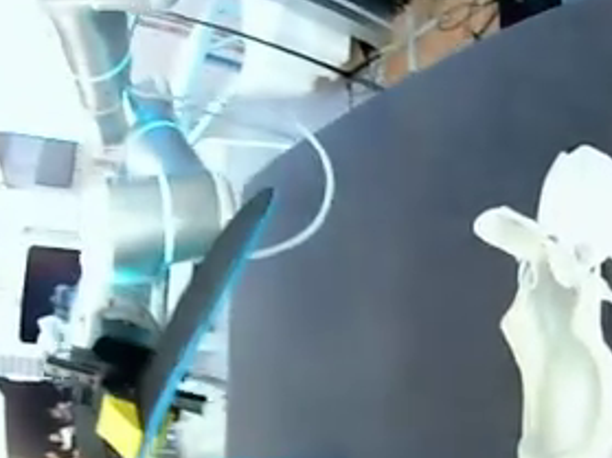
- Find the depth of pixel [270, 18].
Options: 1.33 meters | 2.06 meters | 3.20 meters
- 2.06 meters
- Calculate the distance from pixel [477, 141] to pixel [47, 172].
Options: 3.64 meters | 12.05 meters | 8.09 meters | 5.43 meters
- 5.43 meters
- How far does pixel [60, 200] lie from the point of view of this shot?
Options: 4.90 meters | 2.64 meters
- 4.90 meters
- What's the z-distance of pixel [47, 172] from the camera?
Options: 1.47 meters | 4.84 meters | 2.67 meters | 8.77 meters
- 4.84 meters
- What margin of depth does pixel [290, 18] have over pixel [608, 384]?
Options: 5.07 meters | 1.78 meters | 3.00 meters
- 1.78 meters
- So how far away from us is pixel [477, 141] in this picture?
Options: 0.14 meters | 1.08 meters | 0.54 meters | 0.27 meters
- 0.54 meters
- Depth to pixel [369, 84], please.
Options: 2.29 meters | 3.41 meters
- 2.29 meters
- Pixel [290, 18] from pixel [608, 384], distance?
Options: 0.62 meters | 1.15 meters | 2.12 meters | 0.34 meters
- 2.12 meters
